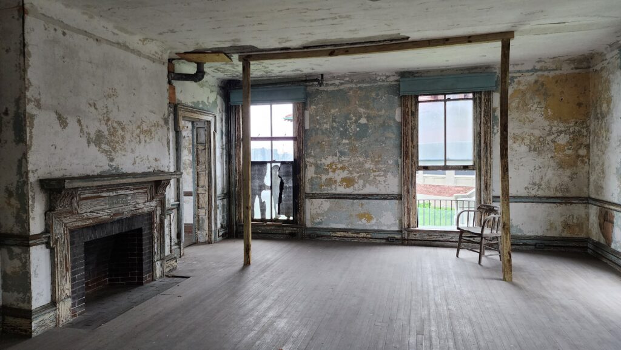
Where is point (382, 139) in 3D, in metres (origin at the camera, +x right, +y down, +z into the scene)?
(1.31, -0.65, 7.06)

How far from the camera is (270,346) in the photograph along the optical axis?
320 cm

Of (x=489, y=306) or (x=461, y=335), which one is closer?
(x=461, y=335)

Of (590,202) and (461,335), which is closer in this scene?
(461,335)

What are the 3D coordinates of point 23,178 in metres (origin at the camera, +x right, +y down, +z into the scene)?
(-2.50, 0.03, 3.38)

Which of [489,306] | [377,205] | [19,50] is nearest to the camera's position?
[19,50]

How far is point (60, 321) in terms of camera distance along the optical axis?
365 cm

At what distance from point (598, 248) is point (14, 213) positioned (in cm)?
739

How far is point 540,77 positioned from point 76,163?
6.67 meters

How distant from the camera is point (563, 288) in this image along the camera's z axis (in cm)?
454

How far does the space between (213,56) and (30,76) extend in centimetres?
261

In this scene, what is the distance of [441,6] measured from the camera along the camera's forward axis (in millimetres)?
3881

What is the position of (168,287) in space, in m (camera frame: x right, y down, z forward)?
(-1.73, 1.37, 4.75)

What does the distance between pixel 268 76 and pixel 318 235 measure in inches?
124

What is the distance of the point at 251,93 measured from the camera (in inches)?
295

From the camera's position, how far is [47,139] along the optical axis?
11.6 ft

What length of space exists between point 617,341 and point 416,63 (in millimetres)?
4527

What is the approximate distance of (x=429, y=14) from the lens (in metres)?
4.10

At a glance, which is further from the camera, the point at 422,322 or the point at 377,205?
the point at 377,205

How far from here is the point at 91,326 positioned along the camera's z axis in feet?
11.9

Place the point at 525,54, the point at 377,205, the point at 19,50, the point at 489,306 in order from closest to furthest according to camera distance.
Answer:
the point at 19,50 < the point at 489,306 < the point at 525,54 < the point at 377,205

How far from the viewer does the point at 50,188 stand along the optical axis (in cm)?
352

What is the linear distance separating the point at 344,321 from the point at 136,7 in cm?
365
